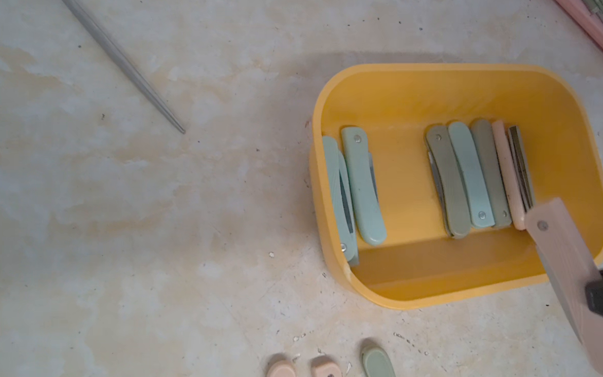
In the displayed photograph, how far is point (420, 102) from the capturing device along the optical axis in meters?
0.309

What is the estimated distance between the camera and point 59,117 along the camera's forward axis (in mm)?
261

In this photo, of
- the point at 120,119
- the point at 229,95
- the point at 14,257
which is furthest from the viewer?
the point at 229,95

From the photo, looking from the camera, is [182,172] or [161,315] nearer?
[161,315]

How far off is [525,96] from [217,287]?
1.002ft

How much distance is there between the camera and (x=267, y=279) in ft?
0.865

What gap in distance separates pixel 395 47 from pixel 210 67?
17.7 cm

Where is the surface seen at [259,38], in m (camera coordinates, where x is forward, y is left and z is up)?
(0.317, 0.036, 0.121)

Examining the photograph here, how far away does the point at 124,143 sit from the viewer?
10.50 inches

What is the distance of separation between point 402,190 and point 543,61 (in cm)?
23.6

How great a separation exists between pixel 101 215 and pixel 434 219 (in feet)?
0.883

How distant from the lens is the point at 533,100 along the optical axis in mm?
312

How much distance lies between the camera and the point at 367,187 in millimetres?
288

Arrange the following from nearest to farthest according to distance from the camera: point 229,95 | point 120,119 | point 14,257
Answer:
point 14,257
point 120,119
point 229,95

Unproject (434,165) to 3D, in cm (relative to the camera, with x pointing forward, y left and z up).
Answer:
(31.3, -12.0, 1.7)

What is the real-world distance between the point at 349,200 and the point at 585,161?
19.7cm

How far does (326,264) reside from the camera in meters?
0.263

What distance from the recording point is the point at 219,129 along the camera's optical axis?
287mm

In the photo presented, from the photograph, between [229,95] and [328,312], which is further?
[229,95]

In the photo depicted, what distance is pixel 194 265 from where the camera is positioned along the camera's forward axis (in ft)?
0.835

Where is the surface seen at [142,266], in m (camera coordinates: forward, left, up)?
(0.246, 0.115, -0.054)

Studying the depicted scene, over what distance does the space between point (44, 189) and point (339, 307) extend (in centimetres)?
23.2
